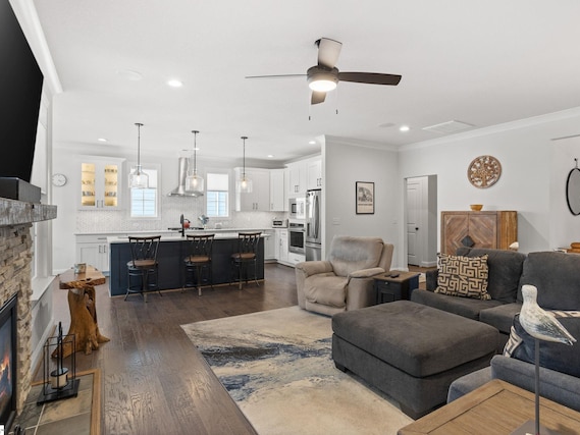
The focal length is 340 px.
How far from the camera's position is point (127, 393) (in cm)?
259

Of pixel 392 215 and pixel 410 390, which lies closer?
pixel 410 390

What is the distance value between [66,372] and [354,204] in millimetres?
5352

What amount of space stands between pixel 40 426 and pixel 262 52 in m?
3.14

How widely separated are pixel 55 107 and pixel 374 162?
547 cm

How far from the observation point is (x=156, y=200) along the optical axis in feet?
26.7

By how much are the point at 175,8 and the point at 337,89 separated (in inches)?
80.2

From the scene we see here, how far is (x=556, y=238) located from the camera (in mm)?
5058

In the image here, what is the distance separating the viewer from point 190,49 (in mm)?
3014

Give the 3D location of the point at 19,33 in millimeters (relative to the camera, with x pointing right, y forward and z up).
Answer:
(-1665, 2181, 1139)

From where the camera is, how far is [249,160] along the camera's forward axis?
30.1ft

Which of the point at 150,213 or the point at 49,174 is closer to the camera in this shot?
the point at 49,174

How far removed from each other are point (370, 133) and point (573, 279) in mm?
4090

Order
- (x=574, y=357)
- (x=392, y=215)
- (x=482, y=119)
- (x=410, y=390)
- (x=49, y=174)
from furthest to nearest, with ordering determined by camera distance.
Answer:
(x=392, y=215), (x=482, y=119), (x=49, y=174), (x=410, y=390), (x=574, y=357)

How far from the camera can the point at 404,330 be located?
246 cm

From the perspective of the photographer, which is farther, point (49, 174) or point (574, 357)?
point (49, 174)

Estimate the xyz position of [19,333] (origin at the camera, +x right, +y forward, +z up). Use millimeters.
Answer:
(-1711, 2241, -738)

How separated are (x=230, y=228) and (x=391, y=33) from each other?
685cm

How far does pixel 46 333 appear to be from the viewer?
364 cm

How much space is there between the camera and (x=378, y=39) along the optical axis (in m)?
2.80

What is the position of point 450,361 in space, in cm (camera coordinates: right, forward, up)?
(106, 224, -95)

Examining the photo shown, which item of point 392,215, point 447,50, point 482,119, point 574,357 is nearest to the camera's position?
point 574,357

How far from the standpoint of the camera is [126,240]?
566 centimetres
